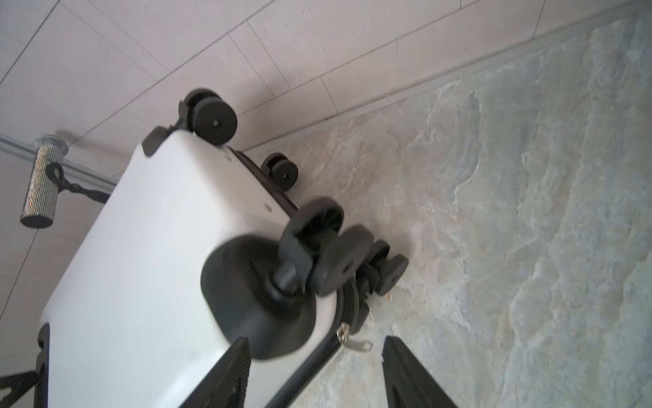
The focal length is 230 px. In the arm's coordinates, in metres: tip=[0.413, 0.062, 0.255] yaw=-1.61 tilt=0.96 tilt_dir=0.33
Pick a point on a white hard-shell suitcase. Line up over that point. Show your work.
White hard-shell suitcase: at (141, 247)
Spot straight below the gripper: (406, 327)
Error right in the image ≈ -0.197 m
Error up in the image ≈ 0.065 m
Image right, in the arm's axes = (cos(yaw), sin(yaw)) = (cos(-1.61), sin(-1.61)) = (-0.039, -0.999)
Image up, in the arm's axes = (-sin(yaw), cos(yaw)) = (0.999, -0.039)
Move = error right × image right + error up × image up = -0.197 × (-0.039, -0.999) + 0.065 × (0.999, -0.039) = (0.073, 0.194) m
Goal = tip + move = (0.413, 0.062) + (0.073, 0.194) = (0.486, 0.256) m
Distance to move = √(0.073² + 0.194²) = 0.207 m
Lined up before moving (within 0.02 m)? 0.207 ≥ 0.02, so no
